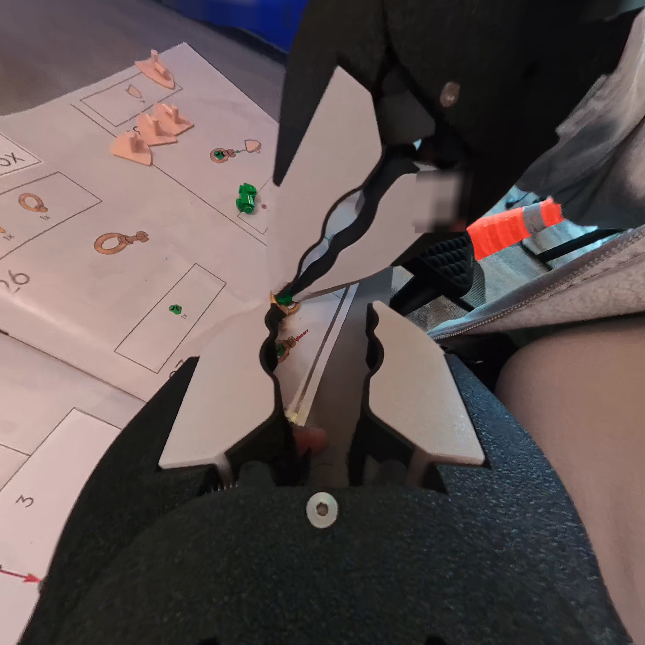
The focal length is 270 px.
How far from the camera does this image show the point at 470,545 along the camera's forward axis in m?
0.04

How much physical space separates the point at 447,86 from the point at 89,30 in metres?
0.20

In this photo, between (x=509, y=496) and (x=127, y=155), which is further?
(x=127, y=155)

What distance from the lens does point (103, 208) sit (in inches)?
4.83

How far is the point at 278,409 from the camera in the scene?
0.242 ft

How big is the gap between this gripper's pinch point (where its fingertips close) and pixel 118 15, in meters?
0.21

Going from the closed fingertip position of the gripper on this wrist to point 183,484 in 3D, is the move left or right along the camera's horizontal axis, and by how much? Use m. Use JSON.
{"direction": "left", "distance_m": 0.030}

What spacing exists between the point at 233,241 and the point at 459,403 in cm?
13.3

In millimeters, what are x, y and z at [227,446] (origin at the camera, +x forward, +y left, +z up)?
(65, 23, -30)

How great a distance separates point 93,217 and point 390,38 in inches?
5.20

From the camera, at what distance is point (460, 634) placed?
0.121 feet

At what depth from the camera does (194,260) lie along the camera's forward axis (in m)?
0.14

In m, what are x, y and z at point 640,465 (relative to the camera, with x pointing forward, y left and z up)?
(0.125, -0.147, -0.066)

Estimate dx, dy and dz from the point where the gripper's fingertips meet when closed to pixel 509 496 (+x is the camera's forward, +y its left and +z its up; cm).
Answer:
(-8.9, -3.8, -4.4)

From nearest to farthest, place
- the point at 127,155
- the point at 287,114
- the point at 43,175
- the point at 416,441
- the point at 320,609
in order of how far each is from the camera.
1. the point at 320,609
2. the point at 416,441
3. the point at 287,114
4. the point at 43,175
5. the point at 127,155

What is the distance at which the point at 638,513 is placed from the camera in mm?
120

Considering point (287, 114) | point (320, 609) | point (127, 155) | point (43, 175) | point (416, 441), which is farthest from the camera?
point (127, 155)

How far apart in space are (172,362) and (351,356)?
0.10 meters

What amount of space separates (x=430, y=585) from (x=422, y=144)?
137mm

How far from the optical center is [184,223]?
13.9cm

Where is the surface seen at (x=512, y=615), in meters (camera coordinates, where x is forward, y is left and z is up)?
(0.038, -0.027, -0.042)

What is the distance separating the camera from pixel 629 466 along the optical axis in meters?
0.13

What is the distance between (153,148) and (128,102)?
2.8 centimetres

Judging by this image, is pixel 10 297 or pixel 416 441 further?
pixel 10 297

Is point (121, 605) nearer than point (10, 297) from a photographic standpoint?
Yes

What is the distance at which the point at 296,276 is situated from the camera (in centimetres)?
13.0

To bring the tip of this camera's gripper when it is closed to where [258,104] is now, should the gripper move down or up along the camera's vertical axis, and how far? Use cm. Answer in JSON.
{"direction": "up", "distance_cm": 14.6}
